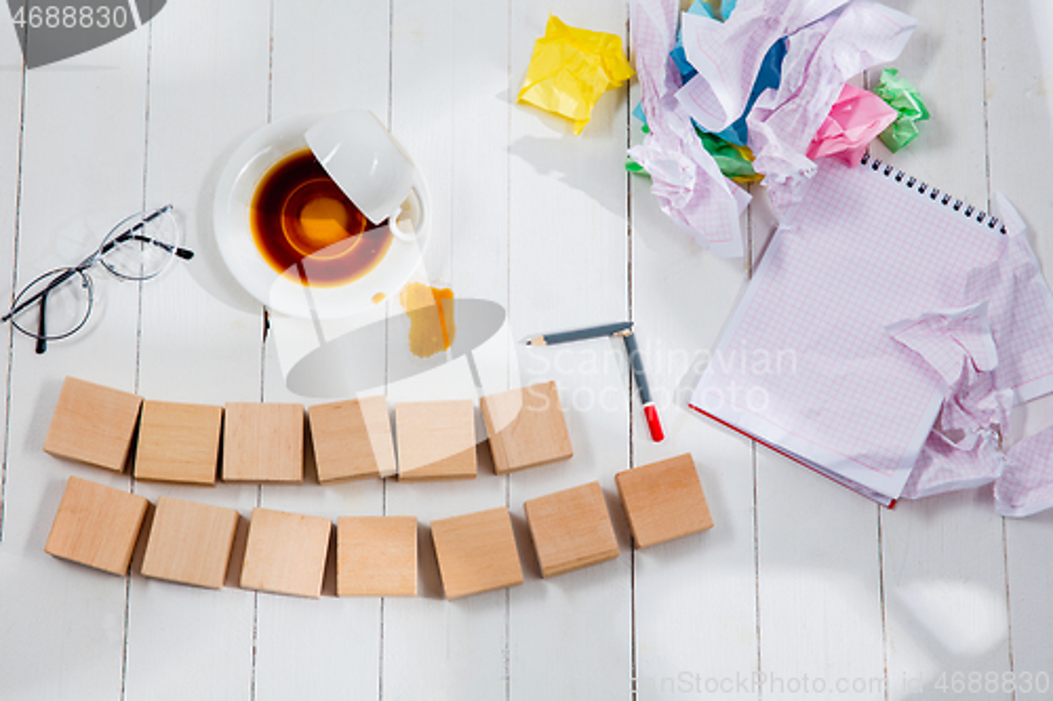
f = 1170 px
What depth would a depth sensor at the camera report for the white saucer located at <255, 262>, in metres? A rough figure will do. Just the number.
0.75
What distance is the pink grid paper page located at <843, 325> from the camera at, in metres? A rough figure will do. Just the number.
0.78
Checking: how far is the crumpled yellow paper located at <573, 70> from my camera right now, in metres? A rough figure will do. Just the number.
0.78
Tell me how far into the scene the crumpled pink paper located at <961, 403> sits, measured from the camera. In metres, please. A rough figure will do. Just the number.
0.78
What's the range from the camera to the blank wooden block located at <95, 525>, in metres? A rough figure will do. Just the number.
0.74
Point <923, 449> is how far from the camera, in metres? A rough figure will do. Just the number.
0.78
